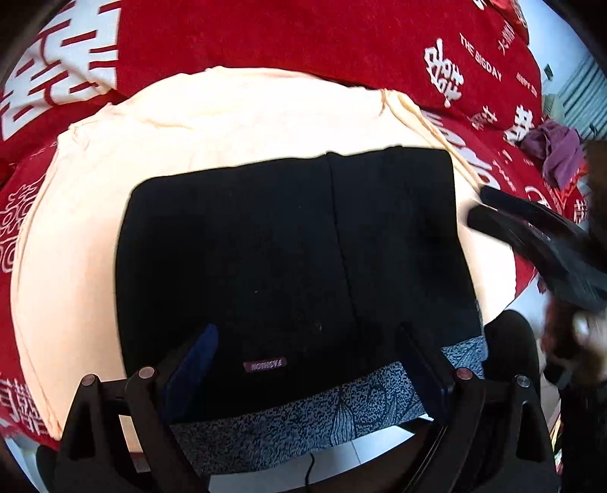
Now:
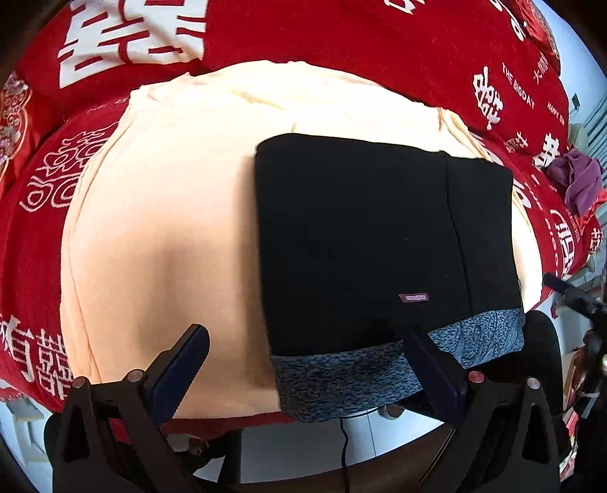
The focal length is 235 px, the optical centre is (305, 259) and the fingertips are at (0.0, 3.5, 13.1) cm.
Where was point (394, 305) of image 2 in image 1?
[243, 377]
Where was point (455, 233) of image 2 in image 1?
[342, 258]
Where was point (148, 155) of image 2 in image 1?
[61, 211]
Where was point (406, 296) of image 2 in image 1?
[252, 365]
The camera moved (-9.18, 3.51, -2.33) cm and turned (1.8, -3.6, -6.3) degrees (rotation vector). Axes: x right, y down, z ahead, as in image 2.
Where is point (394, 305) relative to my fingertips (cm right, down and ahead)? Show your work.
Match in image 1: (243, 377)
Lens distortion: too large to triangulate
Depth by eye ≈ 13.6 cm
Right of the camera ≈ 5.5 cm
Down from the camera ≈ 2.9 cm
From the fingertips = (right, down, depth) − fingertips = (5.5, 2.9, 13.6) − (0.0, 3.5, 13.1) = (5.5, -0.6, 0.5) cm
Is that point where the fingertips would close? no
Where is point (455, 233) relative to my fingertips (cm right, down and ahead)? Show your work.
Match in image 1: (342, 258)
Lens distortion: too large to triangulate
Depth by eye ≈ 15.9 cm
Right of the camera ≈ 12.0 cm
Down from the camera ≈ -2.1 cm
From the fingertips = (right, down, depth) − fingertips = (12.0, -2.1, 15.9) − (0.0, 3.5, 13.1) = (12.0, -5.6, 2.8) cm
Is that point where the fingertips would close? no
